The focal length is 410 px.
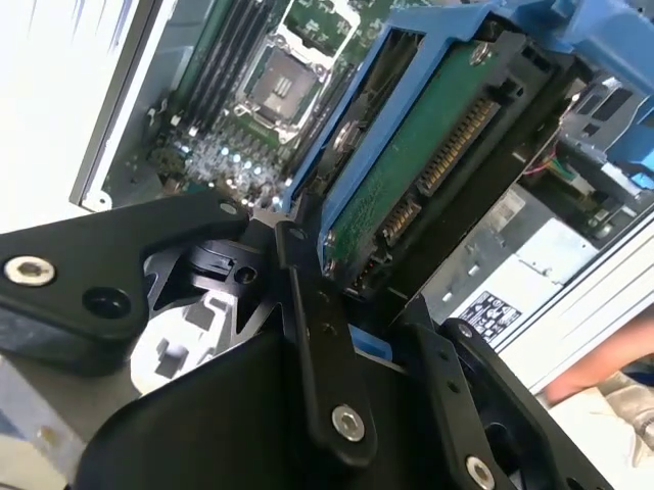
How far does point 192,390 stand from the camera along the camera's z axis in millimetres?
66

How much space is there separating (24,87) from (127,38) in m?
0.268

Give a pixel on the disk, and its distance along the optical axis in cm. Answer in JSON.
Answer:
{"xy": [409, 174], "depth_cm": 10.5}

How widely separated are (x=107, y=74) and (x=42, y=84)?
0.745 ft

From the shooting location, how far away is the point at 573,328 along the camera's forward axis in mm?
626

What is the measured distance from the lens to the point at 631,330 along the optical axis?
82.3 cm

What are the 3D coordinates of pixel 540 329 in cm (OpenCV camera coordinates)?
(21.2, 8.5, 39.6)

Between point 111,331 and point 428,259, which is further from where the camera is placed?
point 428,259

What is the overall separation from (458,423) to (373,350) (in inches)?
1.29

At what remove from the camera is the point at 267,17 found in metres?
0.394

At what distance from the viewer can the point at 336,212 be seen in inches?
5.19

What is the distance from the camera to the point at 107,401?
0.205 feet

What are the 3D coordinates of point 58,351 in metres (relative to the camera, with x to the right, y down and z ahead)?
(-0.041, 0.017, 0.062)

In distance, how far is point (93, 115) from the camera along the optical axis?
31.6 cm

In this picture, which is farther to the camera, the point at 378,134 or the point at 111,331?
the point at 378,134

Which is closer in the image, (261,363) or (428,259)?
(261,363)

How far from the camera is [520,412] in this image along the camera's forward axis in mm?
94

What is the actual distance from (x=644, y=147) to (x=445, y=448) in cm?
36.7
